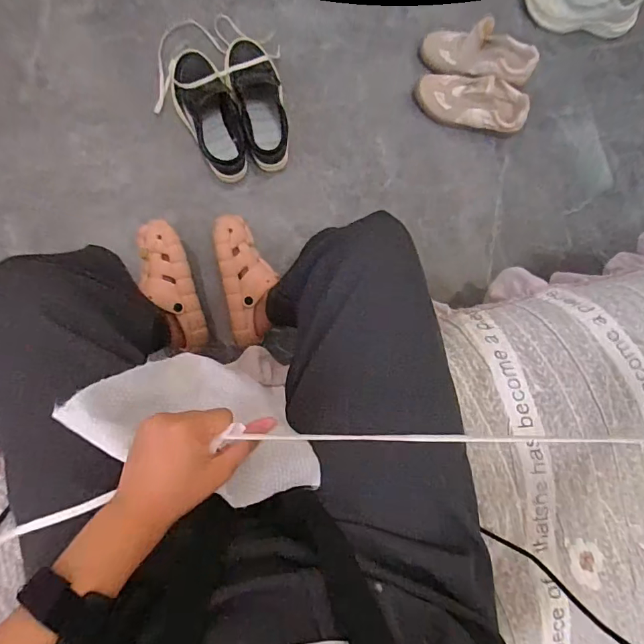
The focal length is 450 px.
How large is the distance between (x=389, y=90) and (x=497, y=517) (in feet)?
2.594

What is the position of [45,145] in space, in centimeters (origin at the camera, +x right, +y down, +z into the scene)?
(-51.9, -33.2, 84.3)

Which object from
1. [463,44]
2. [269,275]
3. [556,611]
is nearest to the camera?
[556,611]

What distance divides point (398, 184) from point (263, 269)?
336 millimetres

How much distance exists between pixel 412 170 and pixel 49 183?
27.53 inches

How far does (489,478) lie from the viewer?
0.471 metres

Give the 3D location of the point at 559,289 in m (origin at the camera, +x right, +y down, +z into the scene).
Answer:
(0.309, -0.043, 0.579)

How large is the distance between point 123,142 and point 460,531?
0.866 m

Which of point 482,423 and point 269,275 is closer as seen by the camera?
point 482,423

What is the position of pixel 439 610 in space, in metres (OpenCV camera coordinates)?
(0.091, 0.223, 0.344)

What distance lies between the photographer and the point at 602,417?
1.584ft

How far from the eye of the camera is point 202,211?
0.905 meters

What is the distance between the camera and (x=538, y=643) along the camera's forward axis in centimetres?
47.4

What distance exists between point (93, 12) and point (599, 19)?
1011 millimetres

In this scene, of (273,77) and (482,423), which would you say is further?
(273,77)

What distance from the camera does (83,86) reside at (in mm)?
839

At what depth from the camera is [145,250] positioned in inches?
30.27

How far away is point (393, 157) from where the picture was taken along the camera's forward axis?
0.903 metres

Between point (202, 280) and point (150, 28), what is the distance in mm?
491

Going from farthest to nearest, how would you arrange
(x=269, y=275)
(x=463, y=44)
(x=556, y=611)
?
(x=463, y=44), (x=269, y=275), (x=556, y=611)

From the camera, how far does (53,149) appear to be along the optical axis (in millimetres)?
843

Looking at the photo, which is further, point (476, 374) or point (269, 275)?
point (269, 275)

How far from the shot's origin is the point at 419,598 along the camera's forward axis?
0.339m
